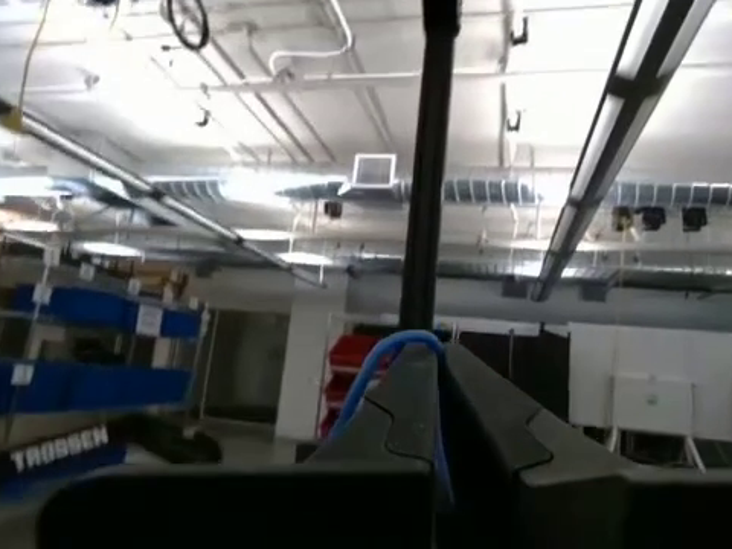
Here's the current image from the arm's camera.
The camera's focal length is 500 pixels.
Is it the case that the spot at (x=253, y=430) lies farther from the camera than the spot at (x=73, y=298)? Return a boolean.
True

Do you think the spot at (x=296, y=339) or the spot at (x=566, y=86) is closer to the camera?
The spot at (x=566, y=86).

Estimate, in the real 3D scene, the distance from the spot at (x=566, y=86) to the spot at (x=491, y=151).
~0.81 m.

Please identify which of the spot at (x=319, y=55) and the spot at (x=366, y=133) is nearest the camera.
The spot at (x=319, y=55).

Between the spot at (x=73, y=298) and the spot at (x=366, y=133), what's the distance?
~2.29 m.

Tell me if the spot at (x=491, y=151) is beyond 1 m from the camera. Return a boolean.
True

